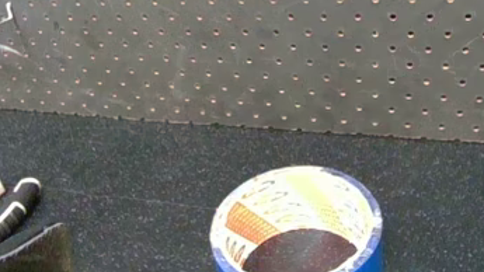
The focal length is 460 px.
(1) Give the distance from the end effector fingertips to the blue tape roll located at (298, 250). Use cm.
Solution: 22.1
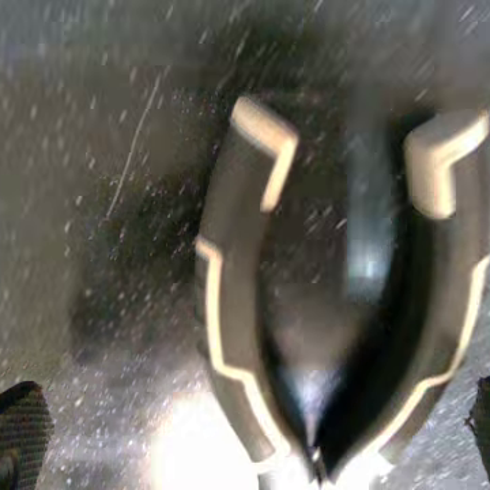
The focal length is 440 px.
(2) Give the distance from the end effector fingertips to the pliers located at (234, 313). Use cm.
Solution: 2.2
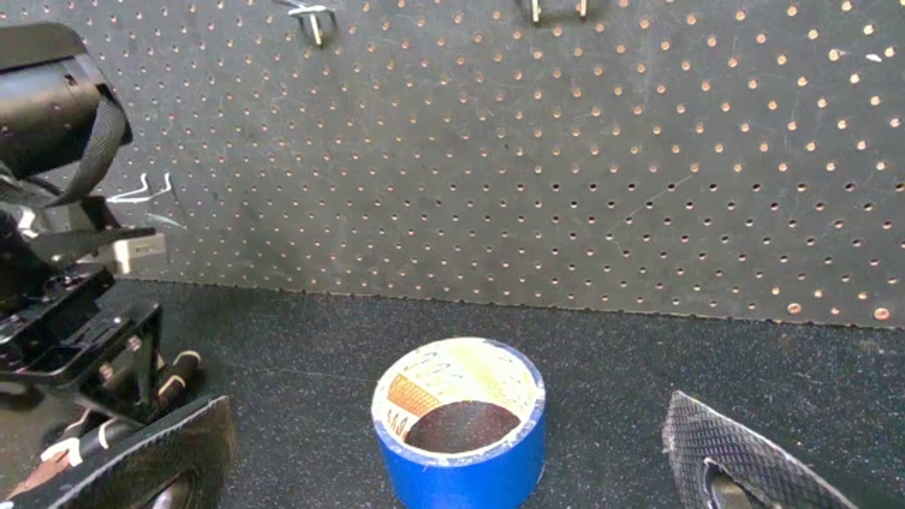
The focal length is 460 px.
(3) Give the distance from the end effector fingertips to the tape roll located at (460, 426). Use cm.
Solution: 21.8
